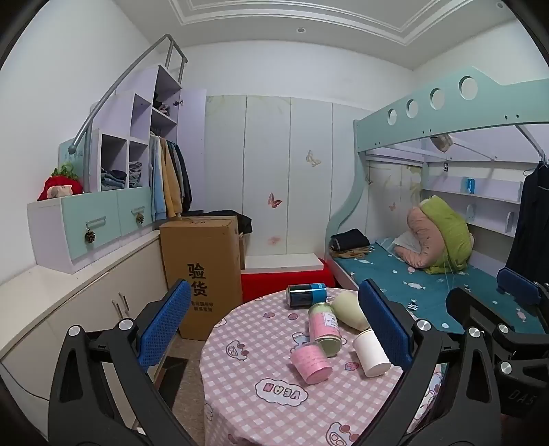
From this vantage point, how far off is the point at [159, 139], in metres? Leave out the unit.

1.195

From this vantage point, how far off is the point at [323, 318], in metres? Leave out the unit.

0.423

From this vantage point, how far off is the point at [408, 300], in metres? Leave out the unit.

0.979

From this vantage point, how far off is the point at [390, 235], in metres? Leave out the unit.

1.990

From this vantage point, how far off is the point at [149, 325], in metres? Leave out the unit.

0.068

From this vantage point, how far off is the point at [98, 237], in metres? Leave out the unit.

0.676

